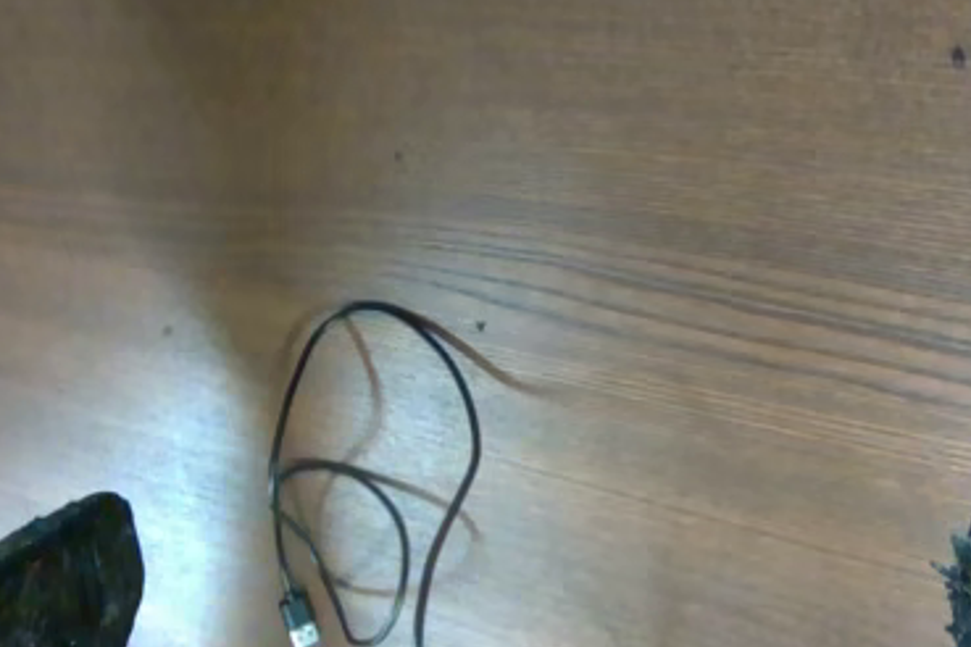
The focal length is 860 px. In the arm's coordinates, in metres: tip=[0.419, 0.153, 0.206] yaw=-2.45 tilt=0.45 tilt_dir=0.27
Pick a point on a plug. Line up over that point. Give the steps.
Plug: pixel (296, 606)
Going straight down, the gripper lands at: (819, 196)
Error right in the picture ≈ -0.241 m
Error up in the picture ≈ -0.236 m
Picture right, in the arm's axes = (cos(yaw), sin(yaw)) = (cos(-2.45), sin(-2.45)) = (-0.770, -0.638)
Picture up, in the arm's axes = (-sin(yaw), cos(yaw)) = (0.638, -0.770)
Move = error right · picture right + error up · picture up = -0.241 · (-0.770, -0.638) + (-0.236) · (0.638, -0.770) = (0.035, 0.335) m
Target = tip + move = (0.419, 0.153) + (0.035, 0.335) = (0.454, 0.488) m
Distance to move = √(0.035² + 0.335²) = 0.337 m
Lined up before moving (within 0.02 m)? 0.337 ≥ 0.02, so no
